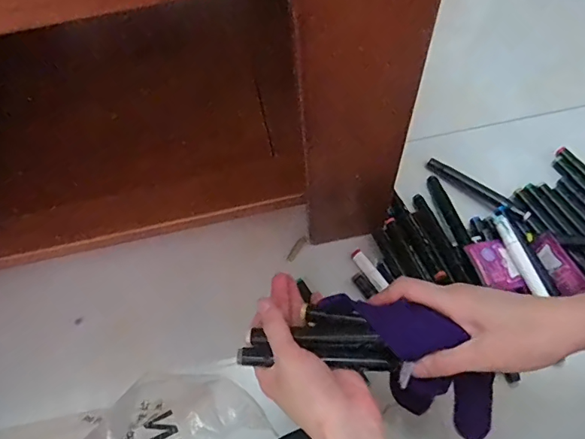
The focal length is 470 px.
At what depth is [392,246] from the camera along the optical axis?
1.975 ft

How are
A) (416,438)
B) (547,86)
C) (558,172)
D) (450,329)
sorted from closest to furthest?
(450,329) < (416,438) < (558,172) < (547,86)

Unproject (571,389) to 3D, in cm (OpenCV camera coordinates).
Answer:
(30.9, 18.8, 52.3)

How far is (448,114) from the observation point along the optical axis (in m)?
1.140

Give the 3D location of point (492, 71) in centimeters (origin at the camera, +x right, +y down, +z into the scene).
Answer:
(43.9, -32.3, 103.4)

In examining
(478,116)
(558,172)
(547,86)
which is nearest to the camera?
(558,172)

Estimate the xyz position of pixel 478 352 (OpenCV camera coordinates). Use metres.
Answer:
(0.138, 0.098, 0.350)

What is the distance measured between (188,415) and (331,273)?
24.1 centimetres

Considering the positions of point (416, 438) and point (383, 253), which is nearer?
point (416, 438)

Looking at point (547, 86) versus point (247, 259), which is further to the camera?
point (547, 86)

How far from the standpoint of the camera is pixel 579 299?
1.133 feet

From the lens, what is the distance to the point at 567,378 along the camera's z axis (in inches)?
20.68

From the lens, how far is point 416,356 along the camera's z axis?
36.2 cm

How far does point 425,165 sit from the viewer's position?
0.668m

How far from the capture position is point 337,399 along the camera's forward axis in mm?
348

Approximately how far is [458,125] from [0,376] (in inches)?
41.17

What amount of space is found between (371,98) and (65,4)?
218 mm

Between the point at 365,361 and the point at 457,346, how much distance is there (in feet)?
0.241

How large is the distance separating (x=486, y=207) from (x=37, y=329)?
66.9cm

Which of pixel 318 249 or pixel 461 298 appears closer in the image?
pixel 461 298

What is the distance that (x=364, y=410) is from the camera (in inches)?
13.81

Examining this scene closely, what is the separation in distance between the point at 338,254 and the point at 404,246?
0.278 ft

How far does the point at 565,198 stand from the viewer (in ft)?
2.070
